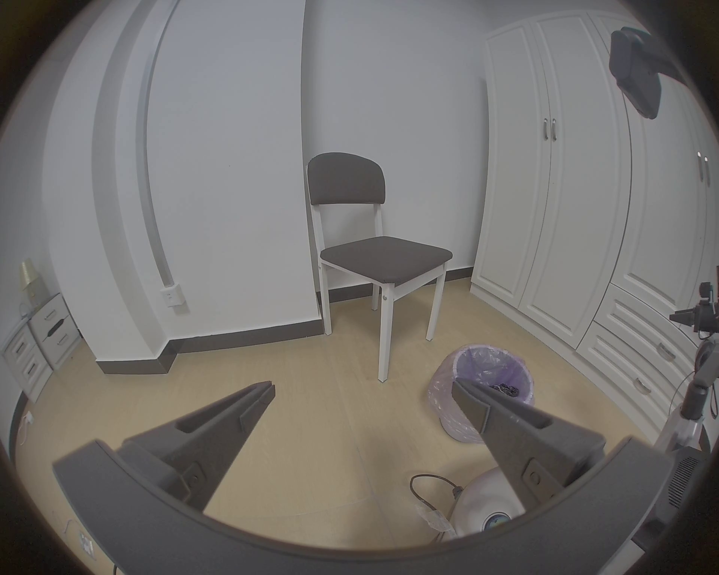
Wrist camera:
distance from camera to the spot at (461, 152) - 102.2 cm
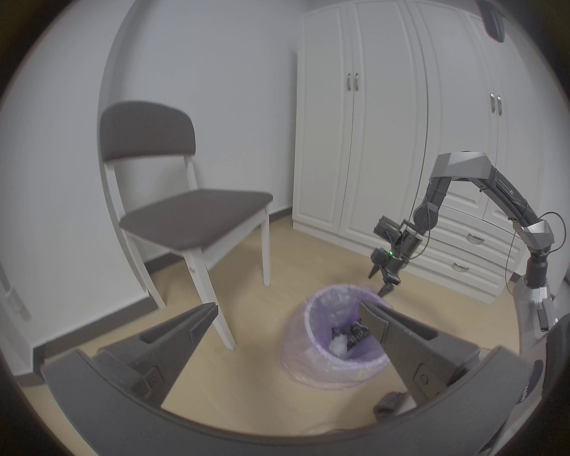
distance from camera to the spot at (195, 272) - 26.1 cm
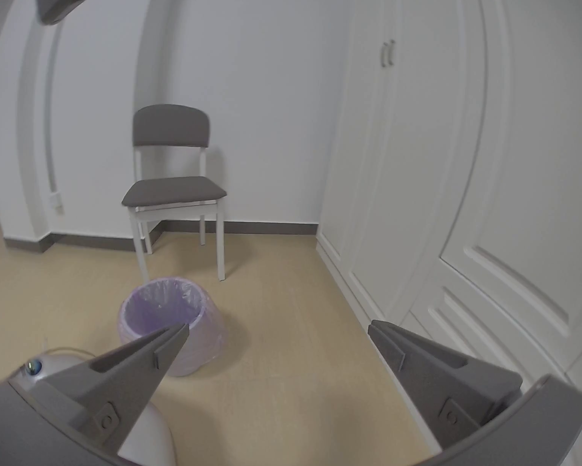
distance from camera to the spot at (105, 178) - 74.5 cm
